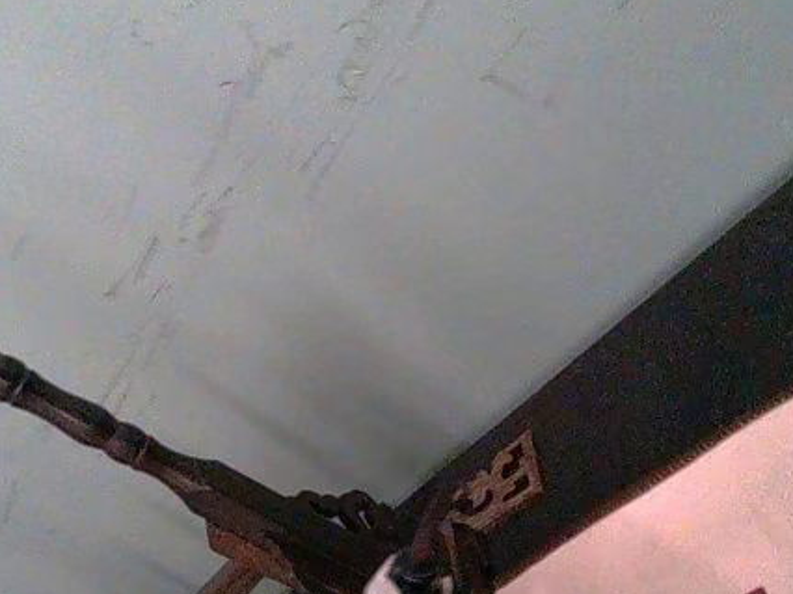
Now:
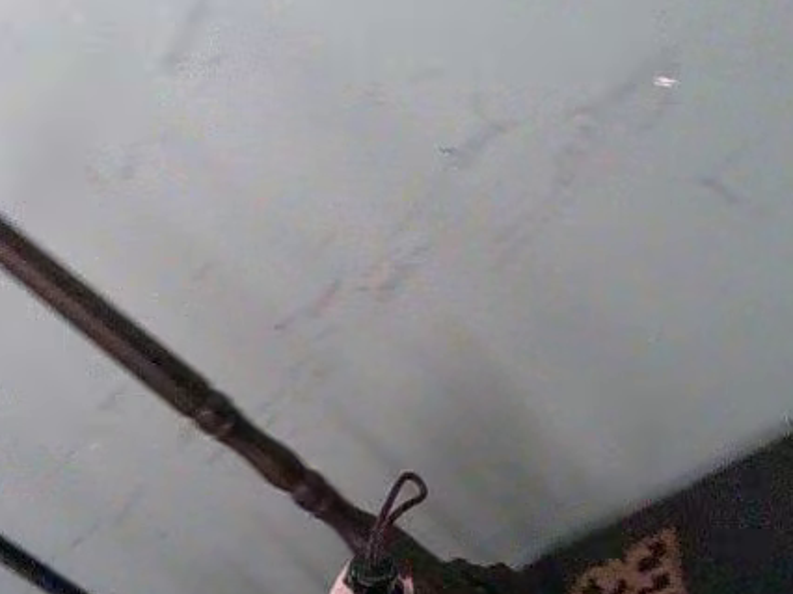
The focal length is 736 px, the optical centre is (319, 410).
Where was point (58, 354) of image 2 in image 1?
out of view
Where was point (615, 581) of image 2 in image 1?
[483, 492]
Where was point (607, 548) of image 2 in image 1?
[479, 462]
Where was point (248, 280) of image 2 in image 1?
[65, 249]
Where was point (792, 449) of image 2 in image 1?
[626, 333]
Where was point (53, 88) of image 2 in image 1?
out of view
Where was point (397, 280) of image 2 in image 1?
[213, 225]
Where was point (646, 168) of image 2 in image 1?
[427, 72]
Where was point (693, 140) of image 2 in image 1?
[464, 36]
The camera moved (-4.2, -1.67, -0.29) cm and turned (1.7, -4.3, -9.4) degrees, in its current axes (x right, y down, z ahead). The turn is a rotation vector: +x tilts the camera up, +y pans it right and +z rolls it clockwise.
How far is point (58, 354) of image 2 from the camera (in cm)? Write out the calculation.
Match in image 1: out of view, so can't triangulate
Depth by eye ≈ 37.5 cm
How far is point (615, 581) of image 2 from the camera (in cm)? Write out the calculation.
Match in image 1: (483, 492)
Lens distortion: small
Corrected for the turn = (483, 492) rotated by (-1.7, 4.3, 9.4) degrees = (525, 547)
Parallax in x = 525 - 615 = -90 px
Pixels from centre = 525 - 319 = 206 px
Depth = (focal length * move right - pixels from centre * move ahead) / parallax = (736 * (-4.2) - 206 * (-0.29)) / (-90) = (-3091.2 - (-59.74)) / (-90) = -3031.46 / (-90) = 33.7 cm
